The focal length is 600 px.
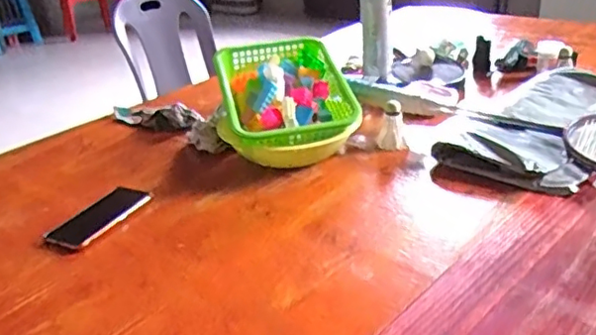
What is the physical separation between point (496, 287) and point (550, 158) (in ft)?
1.075

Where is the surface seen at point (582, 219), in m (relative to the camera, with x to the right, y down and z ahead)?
(0.386, 0.070, 0.819)

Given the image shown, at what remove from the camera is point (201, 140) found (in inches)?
45.30

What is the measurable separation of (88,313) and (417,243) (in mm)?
427

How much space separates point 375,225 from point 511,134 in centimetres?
34.4

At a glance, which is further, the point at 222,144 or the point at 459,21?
the point at 459,21

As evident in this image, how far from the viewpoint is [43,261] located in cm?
84.9

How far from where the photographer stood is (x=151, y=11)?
205.0cm

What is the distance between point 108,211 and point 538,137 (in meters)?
0.712

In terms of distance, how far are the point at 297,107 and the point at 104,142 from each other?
1.441 ft

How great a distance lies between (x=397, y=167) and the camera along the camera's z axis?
102.6 centimetres

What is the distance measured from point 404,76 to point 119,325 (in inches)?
33.76

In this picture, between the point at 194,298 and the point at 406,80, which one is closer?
the point at 194,298

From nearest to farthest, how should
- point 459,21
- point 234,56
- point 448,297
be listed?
point 448,297
point 234,56
point 459,21

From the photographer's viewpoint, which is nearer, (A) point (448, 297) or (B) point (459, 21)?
(A) point (448, 297)

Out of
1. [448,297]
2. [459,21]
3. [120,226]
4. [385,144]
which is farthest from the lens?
[459,21]

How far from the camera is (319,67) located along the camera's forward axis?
1.155 m

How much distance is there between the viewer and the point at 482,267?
2.460 ft

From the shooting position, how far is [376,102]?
1236 millimetres

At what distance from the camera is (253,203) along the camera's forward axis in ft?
3.069

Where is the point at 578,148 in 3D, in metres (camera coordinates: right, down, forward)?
(0.451, -0.031, 0.972)

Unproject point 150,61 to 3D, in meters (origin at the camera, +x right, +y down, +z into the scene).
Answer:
(-0.510, -0.366, 2.097)

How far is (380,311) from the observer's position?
2.247 ft
